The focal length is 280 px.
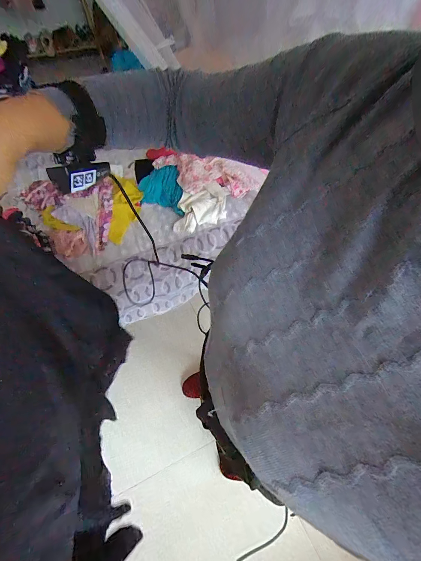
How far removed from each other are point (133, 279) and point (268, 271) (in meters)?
0.853

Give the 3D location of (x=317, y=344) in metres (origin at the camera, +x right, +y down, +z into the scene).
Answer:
(0.070, 0.042, 0.181)

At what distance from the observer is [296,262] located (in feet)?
0.673

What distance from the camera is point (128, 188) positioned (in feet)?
3.963

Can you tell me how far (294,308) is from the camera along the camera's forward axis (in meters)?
0.198

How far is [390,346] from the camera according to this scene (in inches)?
5.96

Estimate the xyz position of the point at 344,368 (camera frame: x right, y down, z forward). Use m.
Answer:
(0.081, 0.053, 0.168)

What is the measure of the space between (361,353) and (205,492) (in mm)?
1203

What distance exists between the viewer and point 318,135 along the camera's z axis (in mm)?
218

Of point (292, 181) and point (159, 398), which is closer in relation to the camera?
point (292, 181)

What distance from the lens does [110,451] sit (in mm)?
1122

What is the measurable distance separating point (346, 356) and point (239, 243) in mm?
121

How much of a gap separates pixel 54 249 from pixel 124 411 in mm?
743

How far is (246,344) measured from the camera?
0.702 ft

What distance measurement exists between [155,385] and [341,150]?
50.47 inches

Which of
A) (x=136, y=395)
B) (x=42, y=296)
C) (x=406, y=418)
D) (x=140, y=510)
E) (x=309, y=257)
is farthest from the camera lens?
(x=136, y=395)

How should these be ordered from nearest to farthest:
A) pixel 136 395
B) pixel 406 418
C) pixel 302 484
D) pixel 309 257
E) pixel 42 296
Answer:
pixel 406 418 < pixel 302 484 < pixel 309 257 < pixel 42 296 < pixel 136 395

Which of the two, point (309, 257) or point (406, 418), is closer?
point (406, 418)

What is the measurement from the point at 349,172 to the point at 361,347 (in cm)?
11.9

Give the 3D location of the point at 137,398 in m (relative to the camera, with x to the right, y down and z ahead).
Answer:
(-0.330, 0.533, 1.250)

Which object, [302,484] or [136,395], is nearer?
[302,484]

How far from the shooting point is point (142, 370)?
129.0 centimetres

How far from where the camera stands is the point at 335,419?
0.534 ft
